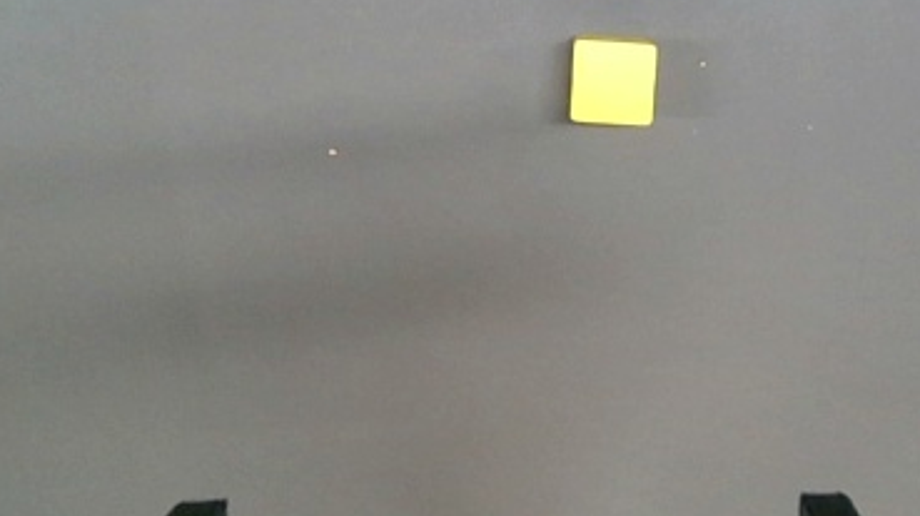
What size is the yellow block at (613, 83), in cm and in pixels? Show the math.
Real size ≈ 5.1 cm
Edges: (611, 122), (616, 37)
Size in the image = sqrt((616 - 611)^2 + (122 - 37)^2) = 85 px
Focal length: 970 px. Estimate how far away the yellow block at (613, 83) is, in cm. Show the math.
Depth = focal length * real size / size in the image = 970 * 5.1 / 85 = 58.2 cm
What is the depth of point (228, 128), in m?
0.63
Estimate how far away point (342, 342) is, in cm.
66.1
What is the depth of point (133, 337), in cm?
66.2
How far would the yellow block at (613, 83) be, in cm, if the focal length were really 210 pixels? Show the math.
Depth = focal length * real size / size in the image = 210 * 5.1 / 85 = 12.6 cm
